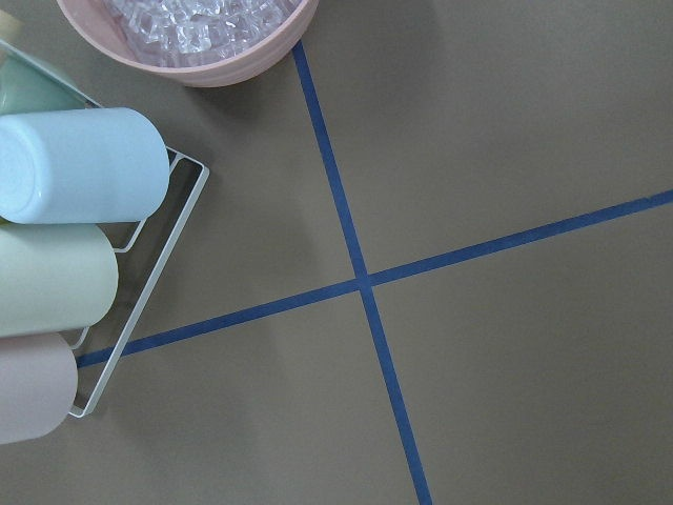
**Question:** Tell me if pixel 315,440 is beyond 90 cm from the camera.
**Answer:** no

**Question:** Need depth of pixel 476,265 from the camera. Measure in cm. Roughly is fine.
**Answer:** around 39 cm

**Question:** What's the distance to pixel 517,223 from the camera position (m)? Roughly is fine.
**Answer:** around 0.39 m

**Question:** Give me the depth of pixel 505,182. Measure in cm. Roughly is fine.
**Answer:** around 40 cm

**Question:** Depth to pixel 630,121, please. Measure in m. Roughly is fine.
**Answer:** around 0.39 m

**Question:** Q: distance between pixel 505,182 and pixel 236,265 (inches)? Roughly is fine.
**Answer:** around 9 in

